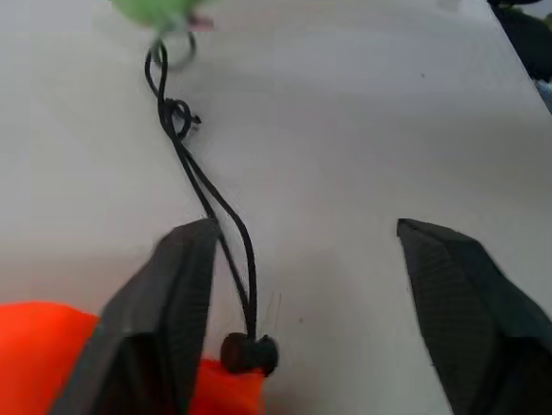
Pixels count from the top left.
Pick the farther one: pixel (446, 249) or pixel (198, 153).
pixel (198, 153)
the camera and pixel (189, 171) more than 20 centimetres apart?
no
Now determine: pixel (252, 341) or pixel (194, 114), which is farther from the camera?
pixel (194, 114)
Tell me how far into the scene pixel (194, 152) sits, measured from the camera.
15.3 centimetres
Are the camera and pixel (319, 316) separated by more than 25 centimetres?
no
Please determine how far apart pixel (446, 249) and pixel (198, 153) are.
10.4 centimetres
